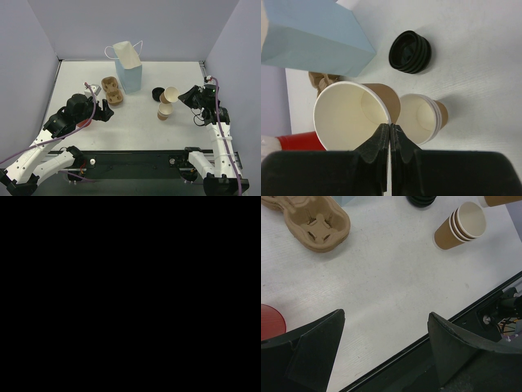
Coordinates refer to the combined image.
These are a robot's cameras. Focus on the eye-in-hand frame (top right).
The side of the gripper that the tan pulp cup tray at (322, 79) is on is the left.
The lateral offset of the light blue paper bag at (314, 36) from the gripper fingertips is 15cm left.
